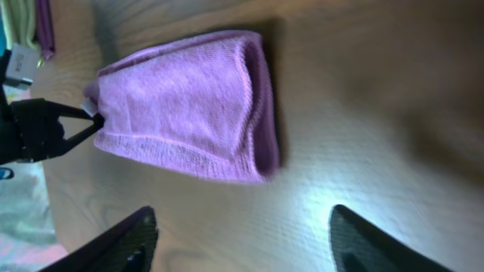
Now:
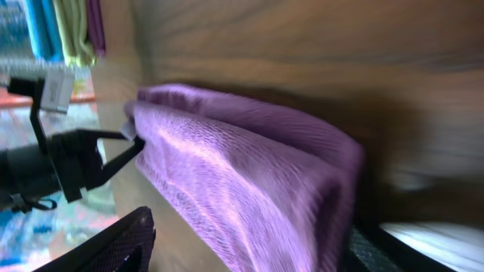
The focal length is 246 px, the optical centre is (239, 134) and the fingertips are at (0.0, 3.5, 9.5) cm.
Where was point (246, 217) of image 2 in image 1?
[205, 110]
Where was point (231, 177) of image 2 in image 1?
[191, 90]
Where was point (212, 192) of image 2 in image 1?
[174, 116]
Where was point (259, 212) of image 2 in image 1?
[214, 97]
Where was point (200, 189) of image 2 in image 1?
[163, 122]
